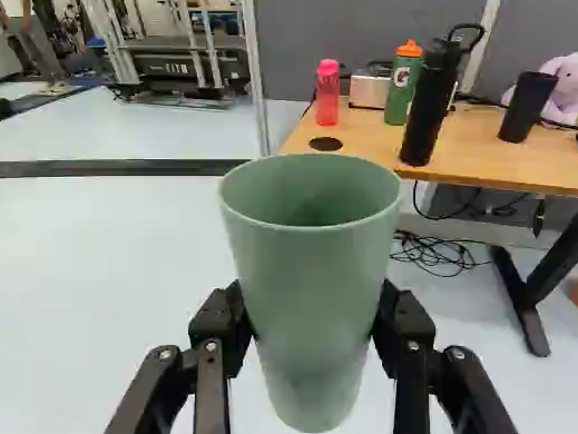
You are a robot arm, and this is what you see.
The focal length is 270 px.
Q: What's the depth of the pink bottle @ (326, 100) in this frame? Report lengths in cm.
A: 78.5 centimetres
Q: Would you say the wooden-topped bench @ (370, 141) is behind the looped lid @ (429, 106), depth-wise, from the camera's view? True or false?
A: True
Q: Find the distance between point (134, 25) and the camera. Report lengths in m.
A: 6.466 metres
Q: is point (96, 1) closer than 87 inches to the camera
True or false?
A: False
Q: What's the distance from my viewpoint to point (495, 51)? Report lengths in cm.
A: 89.1 centimetres
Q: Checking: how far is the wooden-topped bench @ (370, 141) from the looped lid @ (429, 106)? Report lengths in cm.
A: 21.7 centimetres
